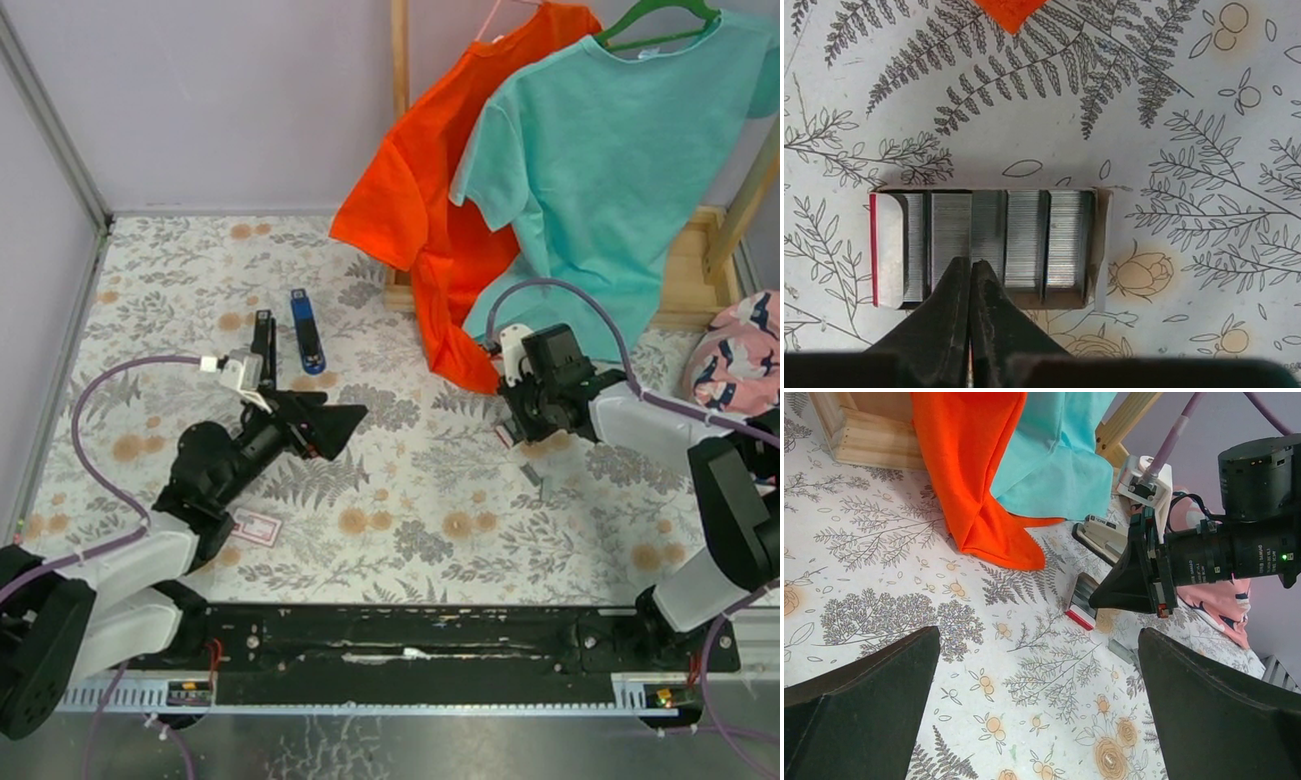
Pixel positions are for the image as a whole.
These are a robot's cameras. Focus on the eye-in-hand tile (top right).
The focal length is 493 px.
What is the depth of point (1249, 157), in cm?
15.5
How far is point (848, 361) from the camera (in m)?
0.033
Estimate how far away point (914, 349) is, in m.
0.080
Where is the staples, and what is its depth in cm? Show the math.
Position in the image: (1027, 243)
Edge pixels: (1023, 292), (1027, 192)
Span in the image = sqrt((1027 - 1023)^2 + (292 - 192)^2) = 100 px
Actual span ≈ 3.2 cm
Distance from the camera = focal length * actual span / span in the image = 493 * 3.2 / 100 = 15.8 cm
